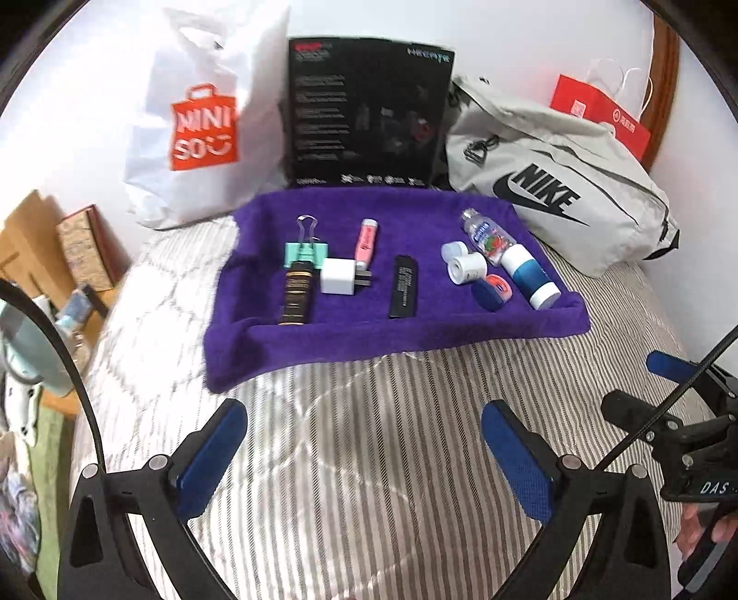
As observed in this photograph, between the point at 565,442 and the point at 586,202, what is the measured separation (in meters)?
0.297

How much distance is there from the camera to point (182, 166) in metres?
0.247

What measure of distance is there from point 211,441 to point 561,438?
0.258m

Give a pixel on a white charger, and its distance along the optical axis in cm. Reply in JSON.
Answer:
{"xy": [339, 275], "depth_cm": 24.5}

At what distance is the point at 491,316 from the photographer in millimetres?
218

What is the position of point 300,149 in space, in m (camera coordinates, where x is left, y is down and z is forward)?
(0.087, -0.234, 0.330)

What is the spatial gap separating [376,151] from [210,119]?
0.743 ft

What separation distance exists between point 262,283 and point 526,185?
1.159 feet

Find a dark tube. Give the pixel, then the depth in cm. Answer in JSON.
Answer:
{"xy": [296, 296], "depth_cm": 24.4}

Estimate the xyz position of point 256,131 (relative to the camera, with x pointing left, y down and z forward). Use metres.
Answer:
(0.127, -0.222, 0.262)

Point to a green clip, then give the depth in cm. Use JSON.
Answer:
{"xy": [307, 252], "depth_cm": 27.3}

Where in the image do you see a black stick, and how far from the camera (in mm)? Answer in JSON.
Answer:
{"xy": [404, 286], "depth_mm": 259}

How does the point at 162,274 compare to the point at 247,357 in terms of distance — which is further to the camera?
the point at 162,274

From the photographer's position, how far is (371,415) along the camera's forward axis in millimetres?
203

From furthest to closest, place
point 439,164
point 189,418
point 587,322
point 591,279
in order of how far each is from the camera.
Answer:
1. point 439,164
2. point 591,279
3. point 587,322
4. point 189,418

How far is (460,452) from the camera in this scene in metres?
0.187

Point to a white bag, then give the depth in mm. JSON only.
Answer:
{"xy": [203, 120], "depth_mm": 213}

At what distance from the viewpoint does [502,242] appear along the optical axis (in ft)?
0.932

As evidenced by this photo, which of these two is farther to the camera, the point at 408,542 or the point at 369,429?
the point at 369,429

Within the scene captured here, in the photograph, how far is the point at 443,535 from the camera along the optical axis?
14.8cm

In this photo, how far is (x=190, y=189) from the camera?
27.8 cm

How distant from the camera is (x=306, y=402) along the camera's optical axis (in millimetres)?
205

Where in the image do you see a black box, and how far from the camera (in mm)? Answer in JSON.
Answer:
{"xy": [367, 111], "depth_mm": 295}
